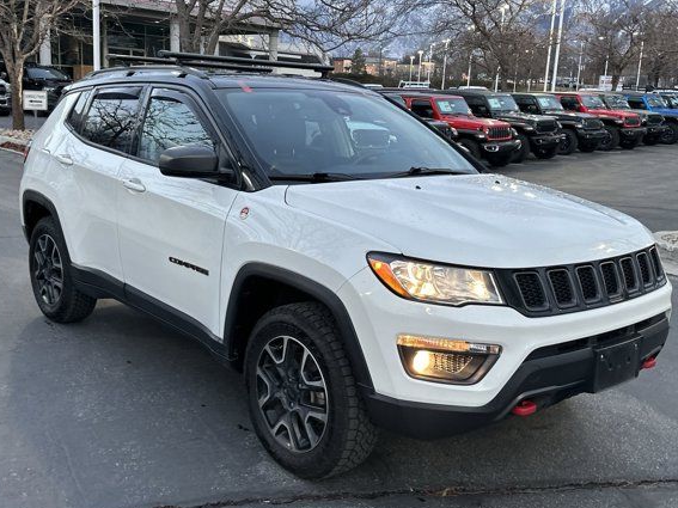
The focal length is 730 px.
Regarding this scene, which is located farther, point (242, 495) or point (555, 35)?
point (555, 35)

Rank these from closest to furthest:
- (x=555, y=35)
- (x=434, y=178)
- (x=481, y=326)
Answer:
1. (x=481, y=326)
2. (x=434, y=178)
3. (x=555, y=35)

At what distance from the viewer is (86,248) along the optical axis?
4705 mm

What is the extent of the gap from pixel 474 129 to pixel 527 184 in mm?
13619

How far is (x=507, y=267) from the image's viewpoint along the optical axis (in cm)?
277

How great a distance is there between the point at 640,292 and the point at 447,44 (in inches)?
1491

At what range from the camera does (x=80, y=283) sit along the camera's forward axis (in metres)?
4.80

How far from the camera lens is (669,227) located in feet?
33.4

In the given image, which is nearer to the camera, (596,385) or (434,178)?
(596,385)

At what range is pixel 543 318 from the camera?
9.12 feet

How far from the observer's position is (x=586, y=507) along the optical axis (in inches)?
123

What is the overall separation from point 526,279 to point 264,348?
126 centimetres

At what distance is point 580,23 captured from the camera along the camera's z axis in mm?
55787

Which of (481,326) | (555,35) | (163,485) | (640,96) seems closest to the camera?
(481,326)

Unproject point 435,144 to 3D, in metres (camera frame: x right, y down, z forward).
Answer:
(0.61, -0.69, 4.54)

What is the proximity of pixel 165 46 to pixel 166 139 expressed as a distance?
42.8 metres

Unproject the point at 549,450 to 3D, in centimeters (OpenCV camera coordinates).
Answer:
(107, 99, 364)

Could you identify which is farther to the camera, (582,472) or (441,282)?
(582,472)

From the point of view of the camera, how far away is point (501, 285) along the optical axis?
276cm

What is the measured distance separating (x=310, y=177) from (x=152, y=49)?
42.8m

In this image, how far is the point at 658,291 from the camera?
132 inches

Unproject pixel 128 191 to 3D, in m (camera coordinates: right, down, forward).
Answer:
(-1.21, -0.36, 4.22)

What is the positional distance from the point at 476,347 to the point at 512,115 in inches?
731
